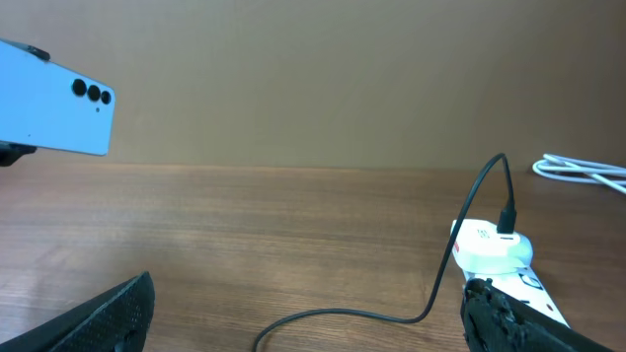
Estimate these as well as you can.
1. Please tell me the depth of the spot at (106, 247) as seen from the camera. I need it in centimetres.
43.0 centimetres.
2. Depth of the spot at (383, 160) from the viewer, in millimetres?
Depth: 629 millimetres.
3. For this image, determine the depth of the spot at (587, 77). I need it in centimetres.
It's about 52.2 centimetres away.
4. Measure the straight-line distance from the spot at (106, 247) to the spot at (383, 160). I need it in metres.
About 0.483 metres apart.
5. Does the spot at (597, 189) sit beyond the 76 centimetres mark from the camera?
nope
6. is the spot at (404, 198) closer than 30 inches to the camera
yep
